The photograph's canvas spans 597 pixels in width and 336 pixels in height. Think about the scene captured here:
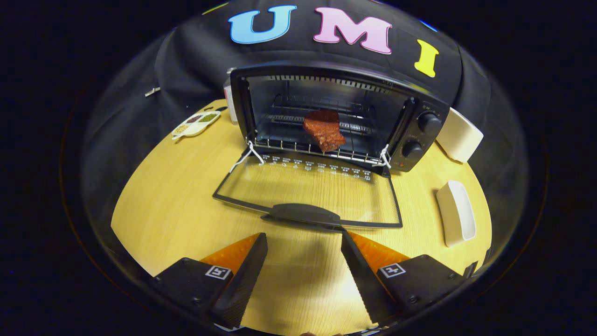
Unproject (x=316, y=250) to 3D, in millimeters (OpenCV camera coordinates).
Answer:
(18, 114, 176)

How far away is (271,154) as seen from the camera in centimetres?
28.4

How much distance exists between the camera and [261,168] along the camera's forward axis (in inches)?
10.99

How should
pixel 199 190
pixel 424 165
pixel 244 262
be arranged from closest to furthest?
pixel 244 262 → pixel 199 190 → pixel 424 165

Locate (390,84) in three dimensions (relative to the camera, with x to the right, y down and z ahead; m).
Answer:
(0.112, -0.132, 0.140)

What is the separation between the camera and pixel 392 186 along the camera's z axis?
24.6 cm

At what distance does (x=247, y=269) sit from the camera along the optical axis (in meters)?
0.08

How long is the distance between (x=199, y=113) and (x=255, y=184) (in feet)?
1.54

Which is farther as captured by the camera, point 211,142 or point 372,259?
point 211,142

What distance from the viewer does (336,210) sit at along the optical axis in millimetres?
218

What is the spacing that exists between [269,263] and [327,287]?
3.21 inches

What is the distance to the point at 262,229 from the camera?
19.7cm

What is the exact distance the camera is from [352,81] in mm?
150

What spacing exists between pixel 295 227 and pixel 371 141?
23.8 centimetres

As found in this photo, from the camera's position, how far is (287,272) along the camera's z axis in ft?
0.50

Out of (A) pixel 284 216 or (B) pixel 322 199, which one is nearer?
(A) pixel 284 216

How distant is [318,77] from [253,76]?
9.0 centimetres

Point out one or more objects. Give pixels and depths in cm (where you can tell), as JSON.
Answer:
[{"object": "wire rack", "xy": [308, 149]}, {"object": "white dish", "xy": [456, 212]}, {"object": "toaster oven", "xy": [361, 111], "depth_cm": 34.2}, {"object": "glass door", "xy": [308, 187]}]
